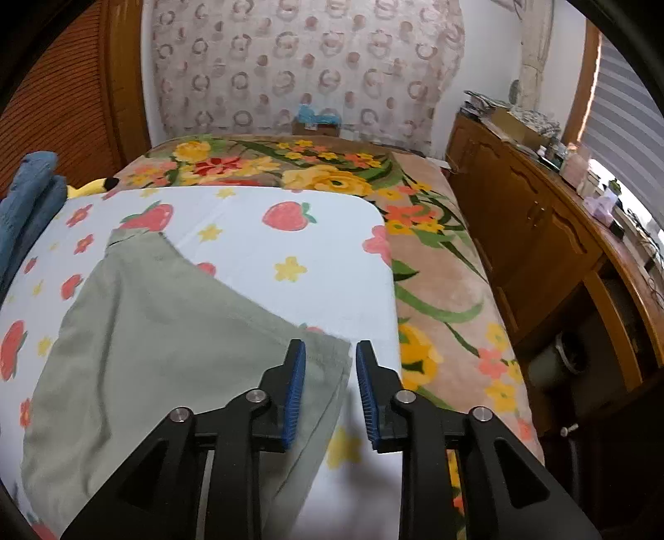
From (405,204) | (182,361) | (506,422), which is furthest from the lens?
(405,204)

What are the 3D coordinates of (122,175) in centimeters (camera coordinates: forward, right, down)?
(78.2, -88.6, -47.7)

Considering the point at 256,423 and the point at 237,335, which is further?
the point at 237,335

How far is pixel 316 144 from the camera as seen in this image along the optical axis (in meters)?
1.083

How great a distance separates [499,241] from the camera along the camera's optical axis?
1131 mm

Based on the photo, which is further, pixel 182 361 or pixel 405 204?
pixel 405 204

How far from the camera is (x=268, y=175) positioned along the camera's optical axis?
85.6 centimetres

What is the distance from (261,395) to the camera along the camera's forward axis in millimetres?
79

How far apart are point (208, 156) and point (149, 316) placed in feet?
3.493

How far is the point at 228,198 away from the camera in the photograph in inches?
10.84

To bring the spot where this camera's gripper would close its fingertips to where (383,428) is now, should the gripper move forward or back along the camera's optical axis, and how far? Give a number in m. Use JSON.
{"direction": "back", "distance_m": 0.061}

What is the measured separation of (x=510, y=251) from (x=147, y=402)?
54.90 inches

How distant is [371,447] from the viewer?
0.127 meters

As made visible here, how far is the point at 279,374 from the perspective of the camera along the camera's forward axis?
94 mm

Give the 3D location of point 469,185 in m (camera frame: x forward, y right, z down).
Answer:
(1.401, 0.922, -0.644)

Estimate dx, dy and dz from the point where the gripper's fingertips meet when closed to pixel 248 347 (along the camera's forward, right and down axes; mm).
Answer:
(25, -51, 2)

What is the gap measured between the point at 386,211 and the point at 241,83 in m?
1.557

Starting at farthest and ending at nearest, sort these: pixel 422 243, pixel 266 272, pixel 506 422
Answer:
pixel 422 243 → pixel 506 422 → pixel 266 272

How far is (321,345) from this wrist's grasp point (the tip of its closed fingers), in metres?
0.029

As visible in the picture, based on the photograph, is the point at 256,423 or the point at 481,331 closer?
the point at 256,423

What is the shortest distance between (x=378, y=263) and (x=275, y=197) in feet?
0.474

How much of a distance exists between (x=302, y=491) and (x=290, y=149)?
1169mm

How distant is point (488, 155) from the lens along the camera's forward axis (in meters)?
1.167

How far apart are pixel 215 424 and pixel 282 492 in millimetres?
77

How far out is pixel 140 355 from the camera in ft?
0.460

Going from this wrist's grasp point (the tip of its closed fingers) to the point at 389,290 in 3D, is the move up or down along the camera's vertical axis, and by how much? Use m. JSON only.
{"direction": "up", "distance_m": 0.032}

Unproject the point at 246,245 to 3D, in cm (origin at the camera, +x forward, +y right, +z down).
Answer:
(22.9, -7.5, -3.7)
